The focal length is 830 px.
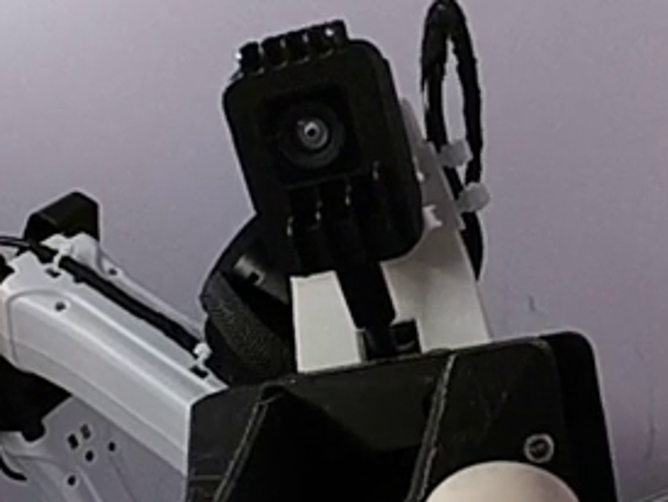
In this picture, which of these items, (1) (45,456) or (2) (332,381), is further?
(1) (45,456)

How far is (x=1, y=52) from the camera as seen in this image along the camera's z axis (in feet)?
2.092

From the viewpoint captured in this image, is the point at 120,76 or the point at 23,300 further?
the point at 120,76

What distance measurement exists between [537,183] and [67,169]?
1.282ft

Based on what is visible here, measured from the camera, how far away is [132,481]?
47.7 centimetres

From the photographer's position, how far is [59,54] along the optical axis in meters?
0.640

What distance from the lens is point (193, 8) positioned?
0.634m

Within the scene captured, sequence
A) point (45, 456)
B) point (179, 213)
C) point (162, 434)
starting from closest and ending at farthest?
point (162, 434) → point (45, 456) → point (179, 213)

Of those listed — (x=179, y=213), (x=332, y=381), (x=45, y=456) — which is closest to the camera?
(x=332, y=381)

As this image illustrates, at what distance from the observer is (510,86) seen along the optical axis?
25.87 inches

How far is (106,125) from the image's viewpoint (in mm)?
657

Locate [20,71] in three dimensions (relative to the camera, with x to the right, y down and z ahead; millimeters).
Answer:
(-259, -147, 643)

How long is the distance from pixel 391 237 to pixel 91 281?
0.838ft

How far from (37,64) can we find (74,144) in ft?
0.239

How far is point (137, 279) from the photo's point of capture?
692mm

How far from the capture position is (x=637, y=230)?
27.31 inches

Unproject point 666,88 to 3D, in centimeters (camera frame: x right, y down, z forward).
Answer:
(27.8, -14.3, 65.9)

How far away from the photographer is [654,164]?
0.677m

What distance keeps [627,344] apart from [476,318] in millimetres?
574

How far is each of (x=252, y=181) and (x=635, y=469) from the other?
0.696 m

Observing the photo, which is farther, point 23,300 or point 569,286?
point 569,286

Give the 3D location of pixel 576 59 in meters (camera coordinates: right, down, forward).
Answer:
(0.194, -0.160, 0.652)

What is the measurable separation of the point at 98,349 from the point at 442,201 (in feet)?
0.725
